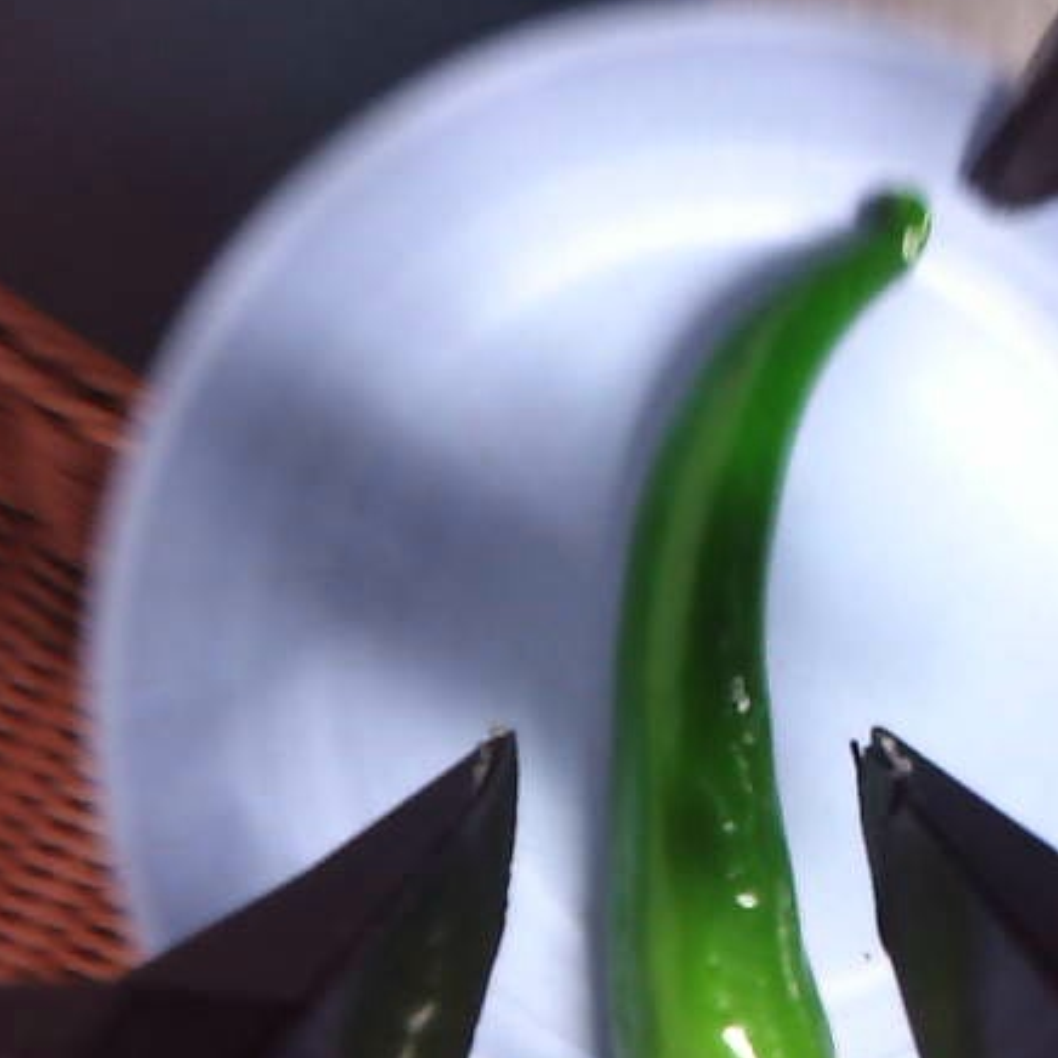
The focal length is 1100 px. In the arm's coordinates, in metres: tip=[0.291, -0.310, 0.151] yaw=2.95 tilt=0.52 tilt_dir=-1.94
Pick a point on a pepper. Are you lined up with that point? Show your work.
Pepper: at (714, 1003)
Where the gripper would land: (641, 740)
Offset right in the picture ≈ 0.010 m
Offset up in the picture ≈ -0.044 m
Picture right, in the arm's axes = (cos(yaw), sin(yaw)) = (cos(2.95), sin(2.95)) = (-0.982, 0.190)
Picture up, in the arm's axes = (-sin(yaw), cos(yaw)) = (-0.190, -0.982)
Move = offset right * picture right + offset up * picture up = 0.010 * (-0.982, 0.190) + (-0.044) * (-0.190, -0.982) = (-0.001, 0.045) m
Goal = tip + move = (0.291, -0.310) + (-0.001, 0.045) = (0.290, -0.265) m
Length of the move = sqrt((-0.001)^2 + 0.045^2) = 0.045 m
Lined up (within 0.02 m)? 0.045 >= 0.02, so no
